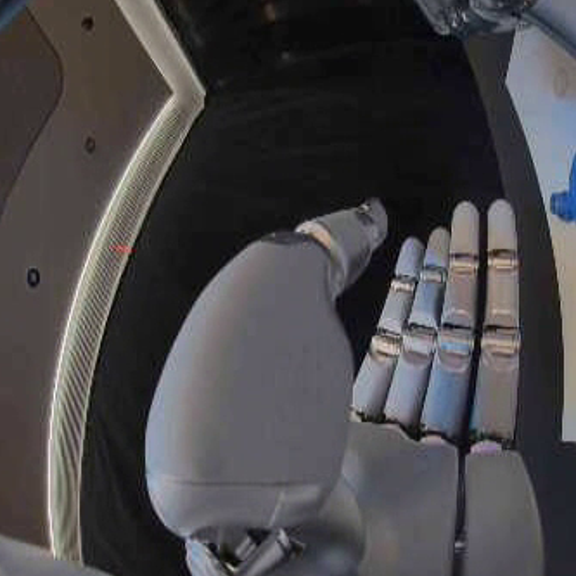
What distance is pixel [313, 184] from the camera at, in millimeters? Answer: The camera is 738 mm from pixel [313, 184].
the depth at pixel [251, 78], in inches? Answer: Maybe 48.3 in.
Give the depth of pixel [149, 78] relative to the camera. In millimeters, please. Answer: About 1060 mm from the camera.
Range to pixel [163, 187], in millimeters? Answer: It's 1108 mm away.
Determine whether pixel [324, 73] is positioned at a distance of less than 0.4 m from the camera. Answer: Nope.
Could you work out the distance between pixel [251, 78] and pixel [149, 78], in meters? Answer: My estimate is 0.621 m.
